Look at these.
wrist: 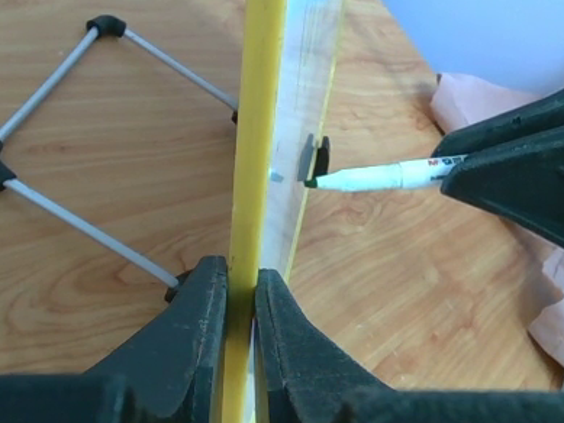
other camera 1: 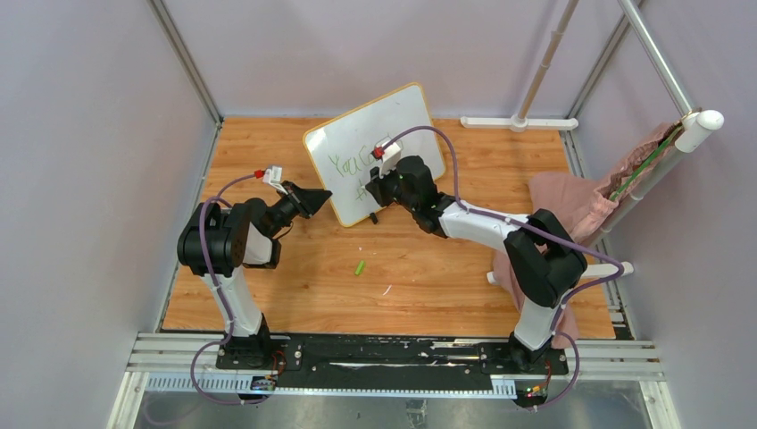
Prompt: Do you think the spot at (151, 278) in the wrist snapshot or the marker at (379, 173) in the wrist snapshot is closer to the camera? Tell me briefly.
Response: It's the marker at (379, 173) in the wrist snapshot.

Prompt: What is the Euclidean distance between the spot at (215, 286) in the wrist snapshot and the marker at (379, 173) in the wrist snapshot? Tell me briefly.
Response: approx 11.0 centimeters

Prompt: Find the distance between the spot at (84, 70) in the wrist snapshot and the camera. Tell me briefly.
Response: I'd say 32.4 centimeters.

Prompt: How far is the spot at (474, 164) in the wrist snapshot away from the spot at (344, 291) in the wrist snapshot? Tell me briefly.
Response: About 19.1 centimeters apart.

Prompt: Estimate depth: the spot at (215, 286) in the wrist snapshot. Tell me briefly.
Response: Roughly 12.1 centimeters from the viewpoint.

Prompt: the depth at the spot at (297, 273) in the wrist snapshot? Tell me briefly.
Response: Depth: 36.4 centimeters.

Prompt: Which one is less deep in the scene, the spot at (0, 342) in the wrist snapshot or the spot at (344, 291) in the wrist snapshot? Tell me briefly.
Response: The spot at (0, 342) in the wrist snapshot, I think.

